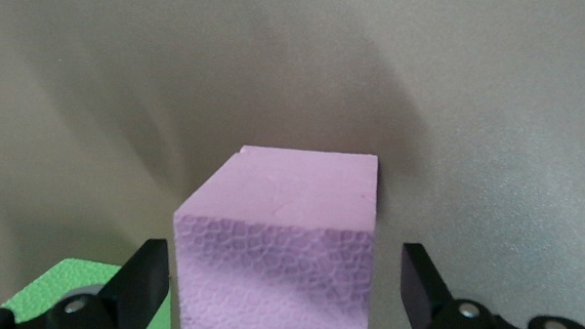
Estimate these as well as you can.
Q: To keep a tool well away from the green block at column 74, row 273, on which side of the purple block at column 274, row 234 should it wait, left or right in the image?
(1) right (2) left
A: 1
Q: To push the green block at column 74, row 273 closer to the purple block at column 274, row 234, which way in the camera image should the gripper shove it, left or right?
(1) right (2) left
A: 1
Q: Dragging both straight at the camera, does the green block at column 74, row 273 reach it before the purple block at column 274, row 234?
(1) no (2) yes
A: 1
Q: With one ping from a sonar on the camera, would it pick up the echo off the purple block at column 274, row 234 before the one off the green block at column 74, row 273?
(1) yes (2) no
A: 1
